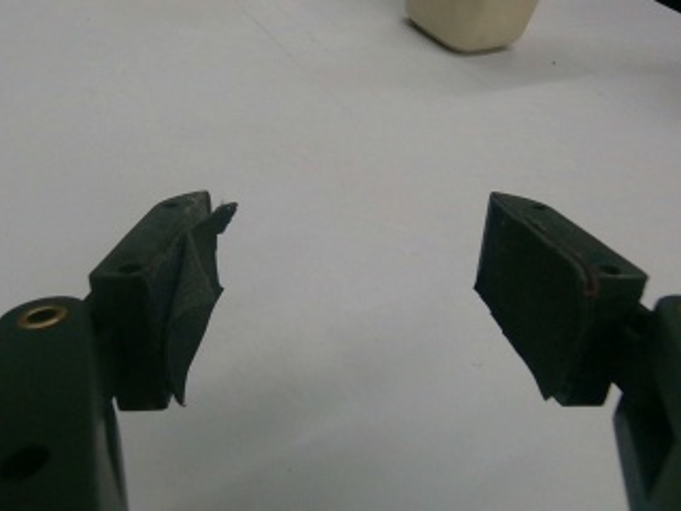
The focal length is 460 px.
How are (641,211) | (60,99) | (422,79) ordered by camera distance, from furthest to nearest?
1. (422,79)
2. (641,211)
3. (60,99)

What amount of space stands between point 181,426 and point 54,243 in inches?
3.51

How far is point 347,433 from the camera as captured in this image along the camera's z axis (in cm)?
14.5

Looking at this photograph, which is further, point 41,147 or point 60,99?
point 60,99

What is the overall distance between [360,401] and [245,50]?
9.66 inches

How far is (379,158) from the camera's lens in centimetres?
24.7

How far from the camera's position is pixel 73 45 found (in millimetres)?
265

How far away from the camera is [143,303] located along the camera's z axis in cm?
7.4

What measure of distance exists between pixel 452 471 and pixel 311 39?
0.970 ft

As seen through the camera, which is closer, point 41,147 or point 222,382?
point 222,382

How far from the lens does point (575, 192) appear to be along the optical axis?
0.26 meters

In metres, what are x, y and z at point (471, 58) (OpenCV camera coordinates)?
(0.101, -0.152, 0.358)

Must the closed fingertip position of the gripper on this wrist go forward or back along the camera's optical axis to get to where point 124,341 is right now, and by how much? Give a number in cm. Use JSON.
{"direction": "back", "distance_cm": 3.2}

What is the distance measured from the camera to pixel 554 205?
248 millimetres

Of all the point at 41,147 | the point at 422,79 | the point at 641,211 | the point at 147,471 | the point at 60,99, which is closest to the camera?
the point at 147,471

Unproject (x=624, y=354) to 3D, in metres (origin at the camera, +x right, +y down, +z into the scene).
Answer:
(0.048, 0.017, 0.079)

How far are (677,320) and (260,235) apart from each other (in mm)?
150

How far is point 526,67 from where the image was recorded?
1.204 feet

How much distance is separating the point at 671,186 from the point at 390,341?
22.8 centimetres

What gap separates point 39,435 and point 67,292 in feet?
0.40

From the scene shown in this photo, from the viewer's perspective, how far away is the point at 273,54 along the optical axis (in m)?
0.30

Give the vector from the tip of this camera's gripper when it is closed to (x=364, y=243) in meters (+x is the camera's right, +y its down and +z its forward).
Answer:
(0.009, -0.001, 0.094)

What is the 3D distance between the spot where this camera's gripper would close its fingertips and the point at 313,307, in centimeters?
7.2

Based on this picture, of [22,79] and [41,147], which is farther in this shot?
[22,79]

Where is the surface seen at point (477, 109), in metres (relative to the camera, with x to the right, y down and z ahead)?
(0.089, -0.095, 0.304)

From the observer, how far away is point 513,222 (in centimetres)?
9.6

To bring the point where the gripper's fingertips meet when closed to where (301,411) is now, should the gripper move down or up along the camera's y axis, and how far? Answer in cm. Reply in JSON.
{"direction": "down", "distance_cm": 5.4}
